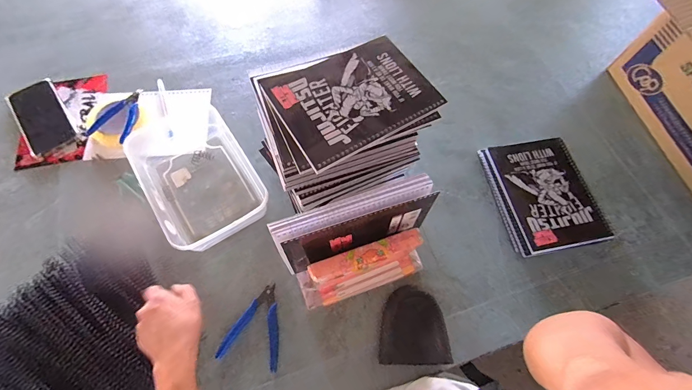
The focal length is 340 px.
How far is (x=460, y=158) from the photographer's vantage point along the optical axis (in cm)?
64.1

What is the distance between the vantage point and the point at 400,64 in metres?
0.466

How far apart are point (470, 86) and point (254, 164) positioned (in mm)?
480

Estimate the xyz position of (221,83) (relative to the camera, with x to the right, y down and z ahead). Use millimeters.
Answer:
(-255, -228, 689)

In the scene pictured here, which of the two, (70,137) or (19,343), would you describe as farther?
(70,137)

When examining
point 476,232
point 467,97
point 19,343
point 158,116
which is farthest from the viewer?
point 467,97

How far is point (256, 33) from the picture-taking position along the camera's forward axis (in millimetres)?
758

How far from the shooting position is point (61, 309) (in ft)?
1.400

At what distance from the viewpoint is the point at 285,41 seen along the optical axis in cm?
75.4

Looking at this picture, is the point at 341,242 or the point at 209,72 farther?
the point at 209,72

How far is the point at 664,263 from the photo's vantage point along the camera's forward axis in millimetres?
574

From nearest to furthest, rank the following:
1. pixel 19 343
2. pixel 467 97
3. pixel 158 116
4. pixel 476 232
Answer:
pixel 19 343, pixel 476 232, pixel 158 116, pixel 467 97

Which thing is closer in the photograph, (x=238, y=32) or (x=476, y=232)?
(x=476, y=232)

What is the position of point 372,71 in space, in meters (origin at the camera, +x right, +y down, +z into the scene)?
(0.036, -0.168, 0.457)

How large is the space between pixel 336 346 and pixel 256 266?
0.177 metres

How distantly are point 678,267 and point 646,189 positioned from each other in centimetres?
14.3

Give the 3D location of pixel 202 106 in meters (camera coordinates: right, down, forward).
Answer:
(-0.284, -0.176, 0.666)

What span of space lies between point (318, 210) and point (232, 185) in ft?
0.873

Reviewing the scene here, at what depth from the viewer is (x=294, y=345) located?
0.490 m

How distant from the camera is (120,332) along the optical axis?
0.454 meters

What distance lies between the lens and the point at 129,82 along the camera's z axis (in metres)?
0.686

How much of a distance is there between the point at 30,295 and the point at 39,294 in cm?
1.1

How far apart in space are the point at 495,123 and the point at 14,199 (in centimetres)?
89.5
